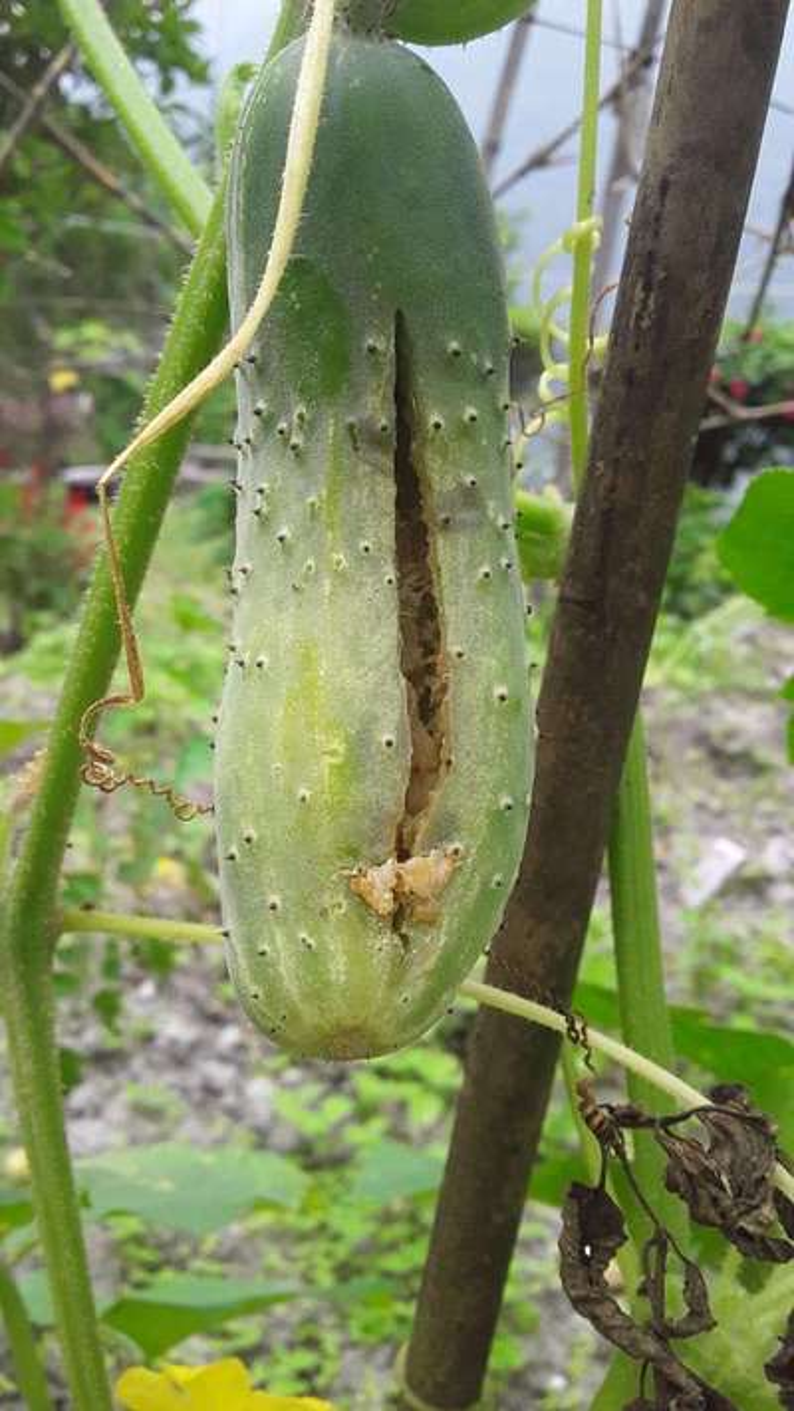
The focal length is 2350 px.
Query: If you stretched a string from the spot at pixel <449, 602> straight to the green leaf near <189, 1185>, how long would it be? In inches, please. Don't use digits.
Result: fourteen inches
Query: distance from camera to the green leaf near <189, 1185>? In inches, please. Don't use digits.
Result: twenty-eight inches
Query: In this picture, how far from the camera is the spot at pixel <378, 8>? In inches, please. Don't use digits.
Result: sixteen inches
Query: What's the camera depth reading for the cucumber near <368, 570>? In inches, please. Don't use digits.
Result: fifteen inches
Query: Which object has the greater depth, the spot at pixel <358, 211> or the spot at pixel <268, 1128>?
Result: the spot at pixel <268, 1128>
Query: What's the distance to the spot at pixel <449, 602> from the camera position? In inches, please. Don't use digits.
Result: fifteen inches
